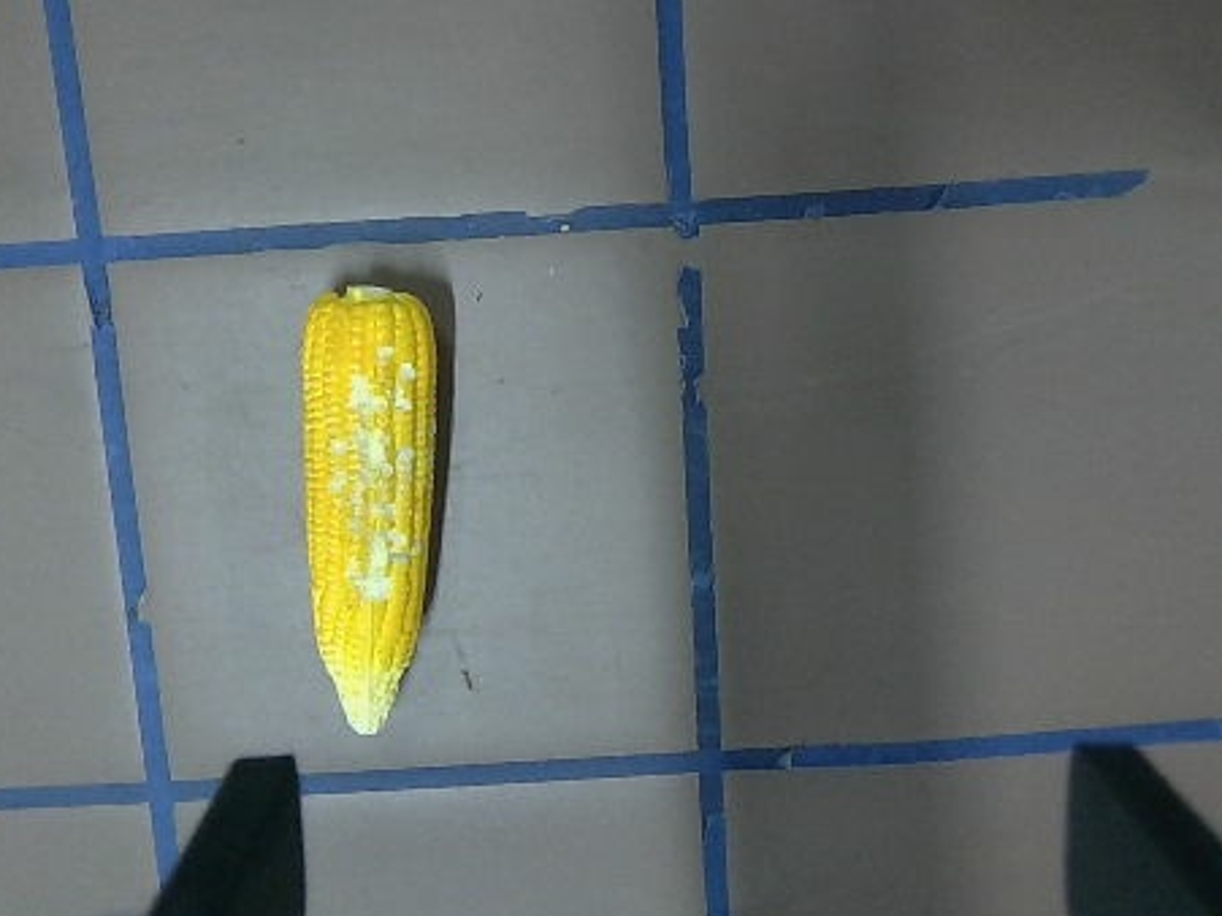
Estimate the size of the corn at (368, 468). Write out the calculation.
True span: about 18.3 cm
Endpoints: (368, 288), (368, 733)
Span in pixels = 733 - 288 = 445 px
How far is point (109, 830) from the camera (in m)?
0.553
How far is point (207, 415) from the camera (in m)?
0.520
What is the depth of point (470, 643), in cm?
53.7
